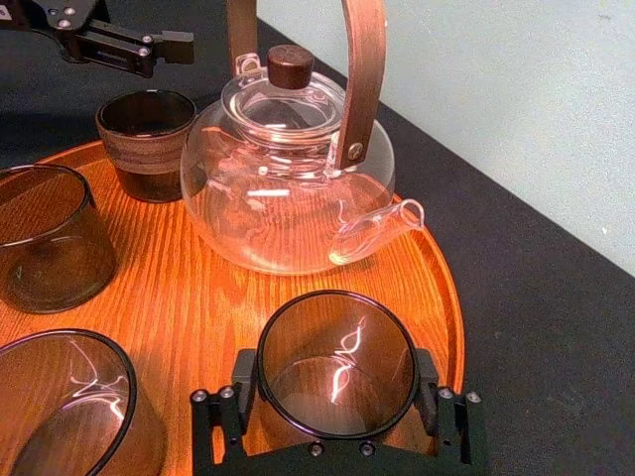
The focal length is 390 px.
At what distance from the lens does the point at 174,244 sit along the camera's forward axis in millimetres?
273

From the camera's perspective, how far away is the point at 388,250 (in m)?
0.286

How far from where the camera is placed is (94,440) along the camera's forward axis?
182 mm

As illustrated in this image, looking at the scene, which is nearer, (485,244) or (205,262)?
(205,262)

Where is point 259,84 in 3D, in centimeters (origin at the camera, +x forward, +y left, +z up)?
(23.5, 3.6, 9.6)

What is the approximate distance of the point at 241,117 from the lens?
22.5 centimetres

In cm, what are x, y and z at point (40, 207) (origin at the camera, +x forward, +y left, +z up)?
(24.4, 17.6, 2.3)

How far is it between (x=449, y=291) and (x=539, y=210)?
0.520ft

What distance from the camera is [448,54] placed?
0.366 metres

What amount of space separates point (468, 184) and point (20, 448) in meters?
0.359

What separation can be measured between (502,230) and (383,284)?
0.125 meters

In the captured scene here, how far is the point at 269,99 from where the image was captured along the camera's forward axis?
0.228m

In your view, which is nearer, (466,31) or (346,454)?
(346,454)

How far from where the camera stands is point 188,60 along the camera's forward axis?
0.255 m

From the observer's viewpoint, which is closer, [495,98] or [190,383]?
[190,383]

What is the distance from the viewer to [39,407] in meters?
0.177

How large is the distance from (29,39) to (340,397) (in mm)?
590

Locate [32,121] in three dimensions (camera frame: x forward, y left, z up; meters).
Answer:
(0.369, 0.274, 0.117)

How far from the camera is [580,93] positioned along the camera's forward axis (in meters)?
0.284

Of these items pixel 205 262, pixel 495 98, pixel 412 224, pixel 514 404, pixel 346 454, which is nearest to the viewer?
pixel 346 454

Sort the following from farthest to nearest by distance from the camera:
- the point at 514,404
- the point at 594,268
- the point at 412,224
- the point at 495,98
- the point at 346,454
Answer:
the point at 495,98 > the point at 594,268 > the point at 514,404 > the point at 412,224 > the point at 346,454

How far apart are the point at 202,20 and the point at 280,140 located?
0.513m

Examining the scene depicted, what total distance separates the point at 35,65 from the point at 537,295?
56.5 centimetres
